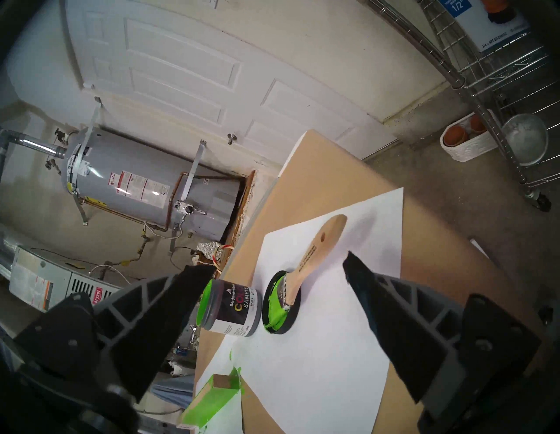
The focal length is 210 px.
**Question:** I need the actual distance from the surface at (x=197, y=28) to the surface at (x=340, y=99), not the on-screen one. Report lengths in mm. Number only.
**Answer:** 745

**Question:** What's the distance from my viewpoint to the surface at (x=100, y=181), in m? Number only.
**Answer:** 1.48

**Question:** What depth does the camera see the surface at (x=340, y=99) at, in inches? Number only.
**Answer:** 40

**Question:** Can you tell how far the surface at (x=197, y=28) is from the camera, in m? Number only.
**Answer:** 0.81

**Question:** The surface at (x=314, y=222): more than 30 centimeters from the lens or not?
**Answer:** no

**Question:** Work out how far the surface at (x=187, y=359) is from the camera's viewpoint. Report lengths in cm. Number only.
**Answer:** 140

